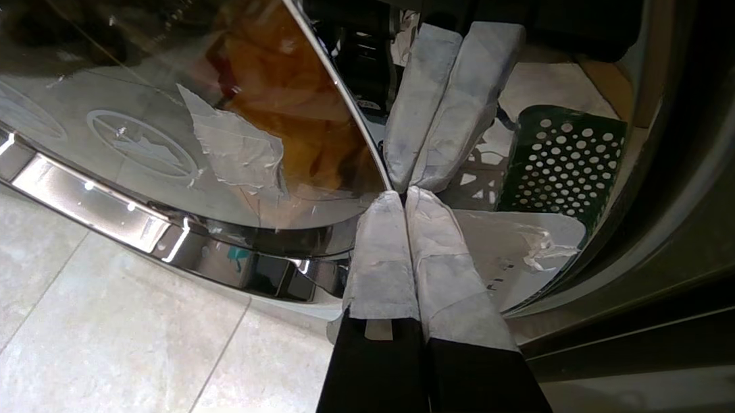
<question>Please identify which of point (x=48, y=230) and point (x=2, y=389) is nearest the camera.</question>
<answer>point (x=2, y=389)</answer>
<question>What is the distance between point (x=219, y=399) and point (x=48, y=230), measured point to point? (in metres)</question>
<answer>0.52</answer>
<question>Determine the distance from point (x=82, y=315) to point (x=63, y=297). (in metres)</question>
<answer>0.06</answer>
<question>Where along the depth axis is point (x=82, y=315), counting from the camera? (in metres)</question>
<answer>0.84</answer>
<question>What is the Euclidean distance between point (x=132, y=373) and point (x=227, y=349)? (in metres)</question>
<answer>0.17</answer>
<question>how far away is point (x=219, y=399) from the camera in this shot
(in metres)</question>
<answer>0.77</answer>
